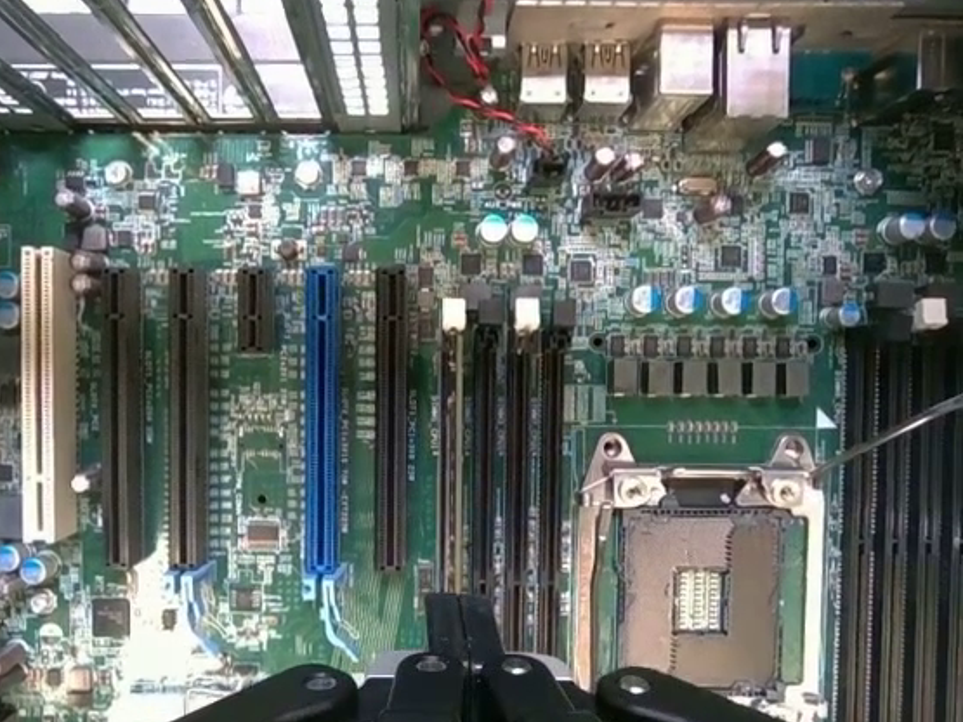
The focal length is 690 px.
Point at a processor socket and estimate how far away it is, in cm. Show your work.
Position in the image: (703, 589)
Endpoints: (575, 576), (823, 576)
Size in pixels = 823 - 575 = 248 px
True size ≈ 7.8 cm
Distance = focal length · true size / size in pixels = 690 · 7.8 / 248 = 21.7 cm
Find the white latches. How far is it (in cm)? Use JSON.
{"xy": [453, 309], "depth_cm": 19.0}
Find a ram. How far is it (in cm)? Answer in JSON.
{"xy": [452, 467], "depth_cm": 20.9}
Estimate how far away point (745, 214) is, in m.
0.208
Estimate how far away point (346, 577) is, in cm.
21.1
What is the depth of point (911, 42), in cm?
18.4
